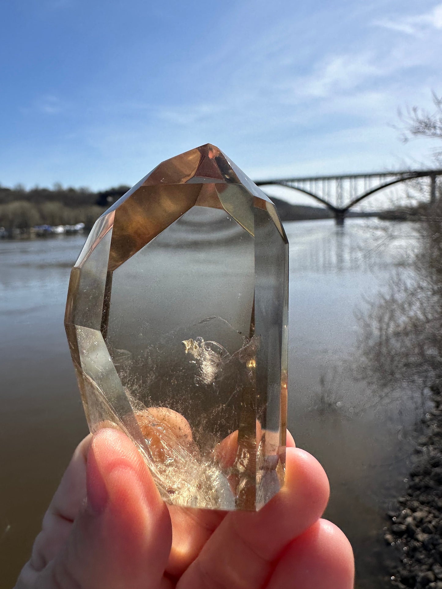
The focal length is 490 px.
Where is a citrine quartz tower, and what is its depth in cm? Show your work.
Location: (189, 330)
Edge pixels: (171, 159), (207, 506)
Size in the image = √((207 − 171)² + (506 − 159)²) = 349 px
Actual size ≈ 7.8 cm
Depth = focal length × actual size / size in the image = 490 × 7.8 / 349 = 11.0 cm
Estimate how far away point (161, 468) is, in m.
0.110
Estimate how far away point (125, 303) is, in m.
0.110
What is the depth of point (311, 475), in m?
0.115
